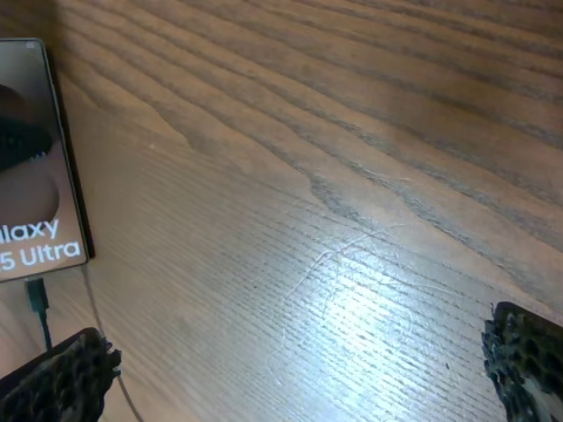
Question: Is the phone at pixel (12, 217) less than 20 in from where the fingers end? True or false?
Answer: true

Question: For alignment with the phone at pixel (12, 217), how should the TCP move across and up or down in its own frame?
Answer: left: 7.3 in, down: 1.6 in

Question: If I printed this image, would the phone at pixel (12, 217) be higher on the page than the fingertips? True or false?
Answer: true

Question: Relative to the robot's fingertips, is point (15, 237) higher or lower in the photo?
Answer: higher

